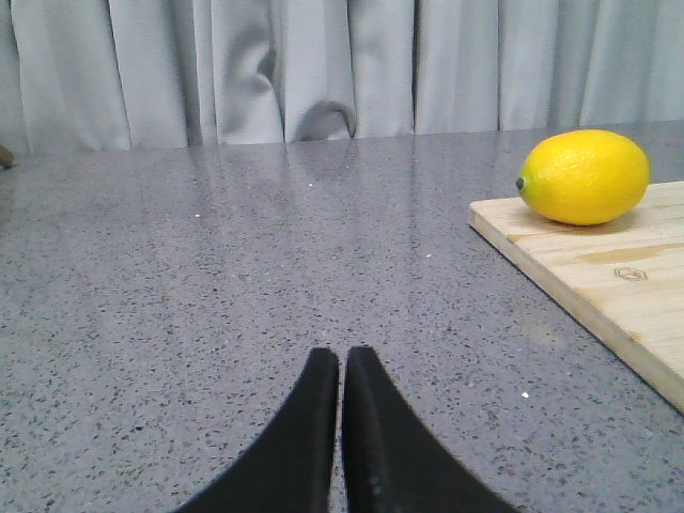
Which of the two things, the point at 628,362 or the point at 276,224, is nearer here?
the point at 628,362

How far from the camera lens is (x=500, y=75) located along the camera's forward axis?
28.79 inches

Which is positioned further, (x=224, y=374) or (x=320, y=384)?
(x=224, y=374)

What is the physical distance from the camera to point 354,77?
715 millimetres

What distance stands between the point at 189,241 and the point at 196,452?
228mm

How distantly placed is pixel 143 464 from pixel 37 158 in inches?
23.18

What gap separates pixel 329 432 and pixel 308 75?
2.110ft

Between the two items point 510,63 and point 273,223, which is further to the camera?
point 510,63

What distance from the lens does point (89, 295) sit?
1.119 feet

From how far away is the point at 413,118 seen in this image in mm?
739

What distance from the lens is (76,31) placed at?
2.093ft

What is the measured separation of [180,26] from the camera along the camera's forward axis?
0.66 metres

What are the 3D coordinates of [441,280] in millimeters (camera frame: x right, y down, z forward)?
(65, 30, 343)

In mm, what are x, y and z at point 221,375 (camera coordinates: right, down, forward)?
(-60, 69, 261)

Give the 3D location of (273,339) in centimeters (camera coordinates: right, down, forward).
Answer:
(-3.8, 5.7, 28.7)

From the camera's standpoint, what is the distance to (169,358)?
275 mm

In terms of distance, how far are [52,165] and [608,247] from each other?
2.008 feet

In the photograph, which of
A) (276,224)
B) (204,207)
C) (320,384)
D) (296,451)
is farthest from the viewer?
(204,207)

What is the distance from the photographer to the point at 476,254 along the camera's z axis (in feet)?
1.23

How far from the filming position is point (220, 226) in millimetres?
445

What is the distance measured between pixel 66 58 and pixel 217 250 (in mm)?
414

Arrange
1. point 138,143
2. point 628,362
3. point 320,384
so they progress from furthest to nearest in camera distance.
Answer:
point 138,143, point 628,362, point 320,384

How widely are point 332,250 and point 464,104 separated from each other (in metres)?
0.42
